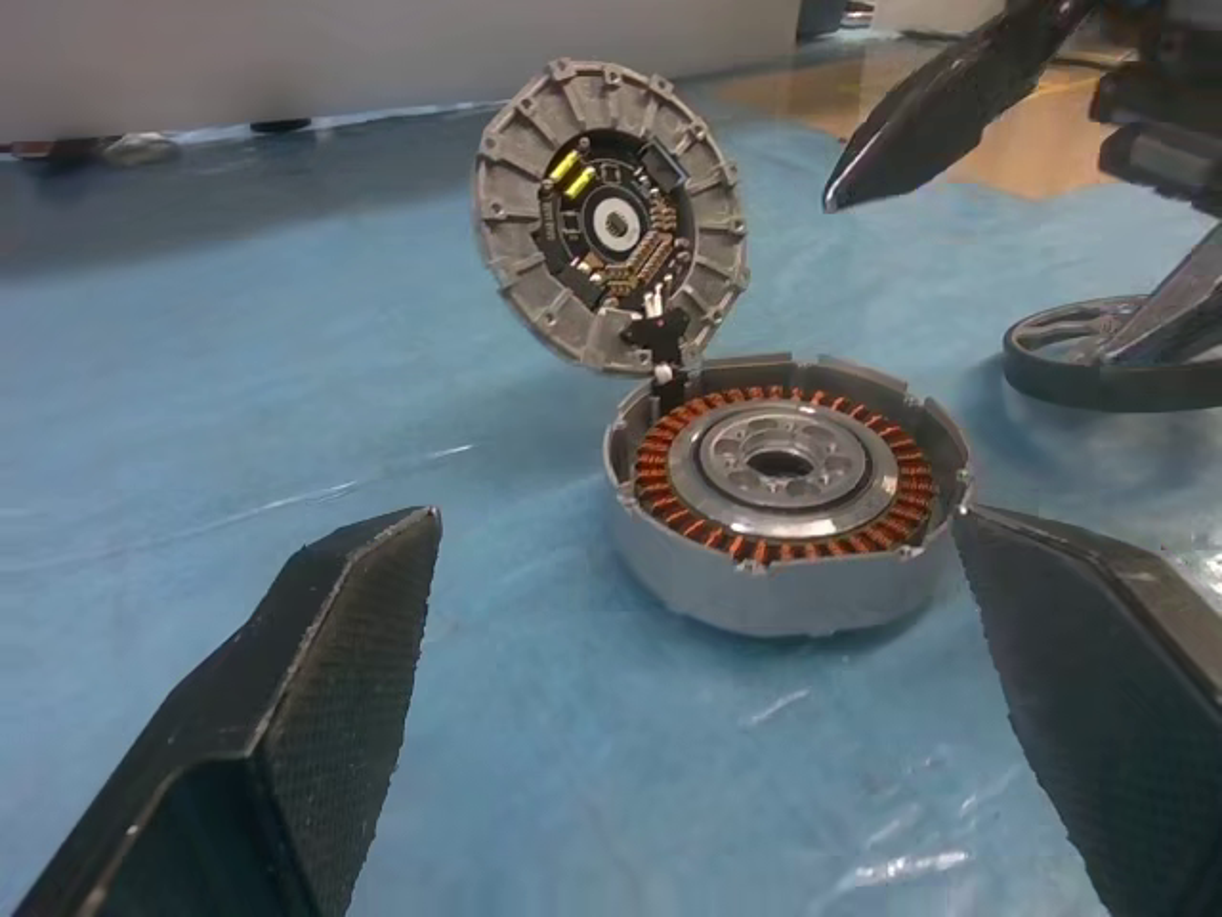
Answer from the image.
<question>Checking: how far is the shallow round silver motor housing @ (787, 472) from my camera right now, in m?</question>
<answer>Approximately 0.194 meters.</answer>
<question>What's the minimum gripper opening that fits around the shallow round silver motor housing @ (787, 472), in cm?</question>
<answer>8.2 centimeters or so.</answer>
